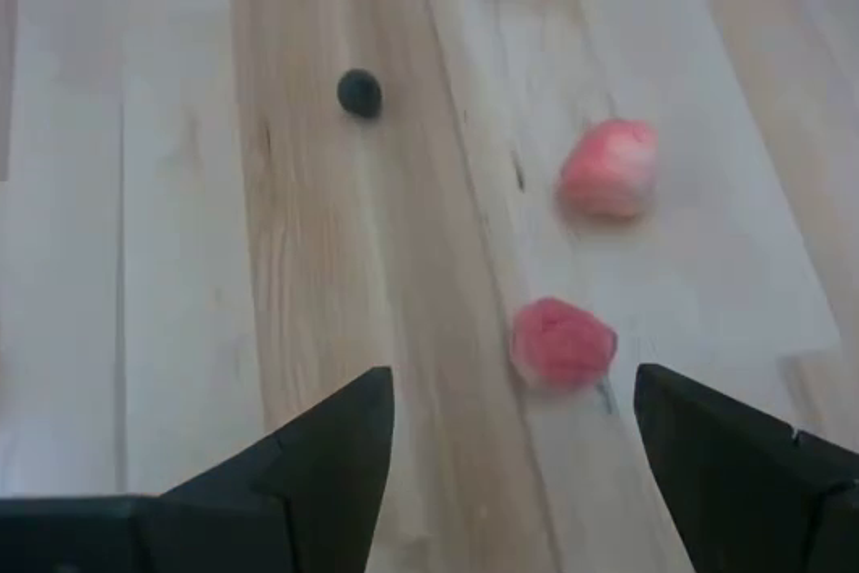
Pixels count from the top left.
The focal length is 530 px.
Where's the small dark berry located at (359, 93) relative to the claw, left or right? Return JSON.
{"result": "left"}

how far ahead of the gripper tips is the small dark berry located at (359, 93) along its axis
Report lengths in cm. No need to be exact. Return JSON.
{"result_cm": 10}

